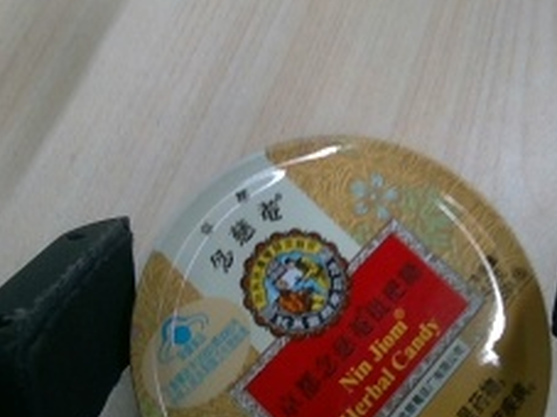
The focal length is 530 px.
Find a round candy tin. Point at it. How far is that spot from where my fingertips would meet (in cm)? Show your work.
Where the fingertips would meet: at (344, 249), depth ≈ 11.4 cm
Round candy tin: at (339, 327), depth ≈ 8.9 cm
Forward = object depth − fingertip depth = 8.9 − 11.4 = -2.5 cm
Right of the fingertips ≈ -0.3 cm
Down from the fingertips ≈ 1.1 cm
Distance = √(forward² + right² + down²) = √((-2.5)² + (-0.3)² + 1.1²) = 2.7 cm
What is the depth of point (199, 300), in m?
0.088
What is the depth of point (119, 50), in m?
0.126
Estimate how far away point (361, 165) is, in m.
0.097
